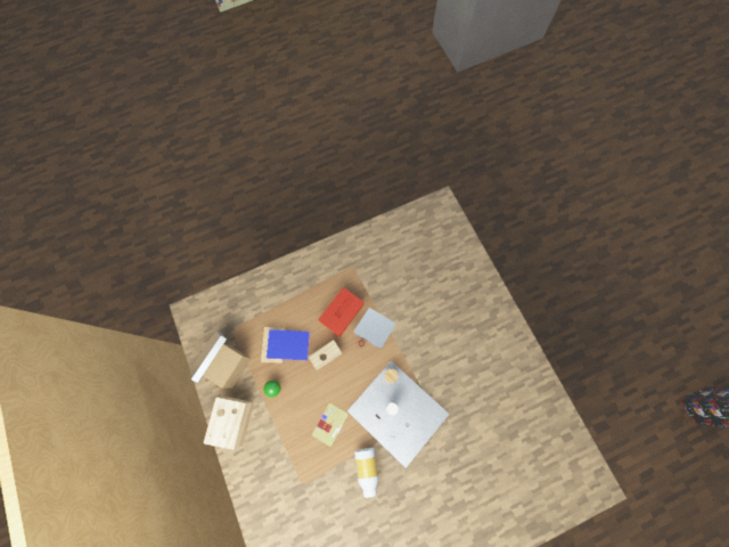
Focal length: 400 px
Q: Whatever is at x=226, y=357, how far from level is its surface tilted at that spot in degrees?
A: 0°
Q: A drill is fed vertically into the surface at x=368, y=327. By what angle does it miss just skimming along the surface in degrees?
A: 72°
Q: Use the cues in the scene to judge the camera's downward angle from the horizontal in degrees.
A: 74°
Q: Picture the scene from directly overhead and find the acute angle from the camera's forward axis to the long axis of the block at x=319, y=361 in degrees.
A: 60°
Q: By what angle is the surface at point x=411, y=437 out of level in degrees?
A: 0°
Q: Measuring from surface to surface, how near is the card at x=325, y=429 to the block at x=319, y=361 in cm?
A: 8.6 cm
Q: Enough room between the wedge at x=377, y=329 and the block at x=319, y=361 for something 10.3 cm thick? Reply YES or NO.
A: NO
